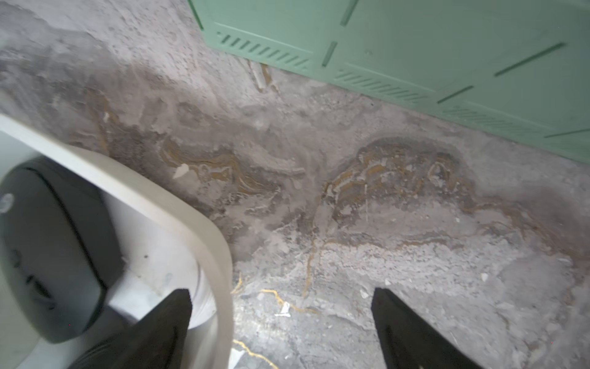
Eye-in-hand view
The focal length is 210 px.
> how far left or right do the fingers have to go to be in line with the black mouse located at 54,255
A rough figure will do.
About 10 centimetres to the left, I think.
